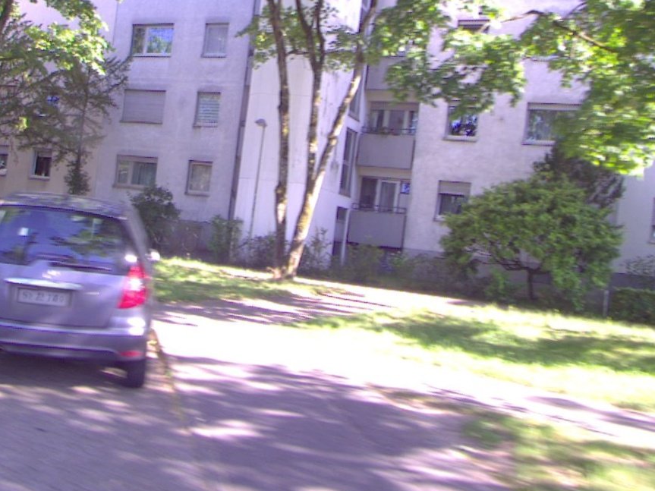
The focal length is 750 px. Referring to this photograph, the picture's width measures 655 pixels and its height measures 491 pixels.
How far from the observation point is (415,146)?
2716 cm

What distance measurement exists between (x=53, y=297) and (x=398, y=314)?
9.26 m

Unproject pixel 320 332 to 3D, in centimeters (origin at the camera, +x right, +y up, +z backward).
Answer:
(-11, -123, -1097)

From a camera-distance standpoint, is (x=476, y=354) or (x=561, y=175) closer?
(x=476, y=354)

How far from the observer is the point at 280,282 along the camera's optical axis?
57.8ft

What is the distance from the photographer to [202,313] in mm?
11579

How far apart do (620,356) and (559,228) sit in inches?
365

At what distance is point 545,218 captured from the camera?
20.5m

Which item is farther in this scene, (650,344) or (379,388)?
(650,344)

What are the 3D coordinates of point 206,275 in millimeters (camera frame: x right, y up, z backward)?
(-2813, -663, -17255)

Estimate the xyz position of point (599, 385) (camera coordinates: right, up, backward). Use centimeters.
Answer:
(327, -163, -936)

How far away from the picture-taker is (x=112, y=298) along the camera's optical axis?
239 inches

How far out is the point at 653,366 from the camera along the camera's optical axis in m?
11.5

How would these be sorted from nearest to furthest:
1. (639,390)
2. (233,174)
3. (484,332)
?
(639,390) < (484,332) < (233,174)

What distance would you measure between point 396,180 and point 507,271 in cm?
532

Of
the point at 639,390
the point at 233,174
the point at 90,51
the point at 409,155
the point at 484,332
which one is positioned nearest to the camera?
the point at 639,390

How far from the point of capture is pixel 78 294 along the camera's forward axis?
597cm

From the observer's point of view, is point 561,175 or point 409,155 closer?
point 561,175

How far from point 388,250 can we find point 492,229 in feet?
24.1

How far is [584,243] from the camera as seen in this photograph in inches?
803

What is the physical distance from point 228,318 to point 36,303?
5.61 m

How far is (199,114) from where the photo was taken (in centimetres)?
3072

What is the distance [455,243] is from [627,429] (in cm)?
1440
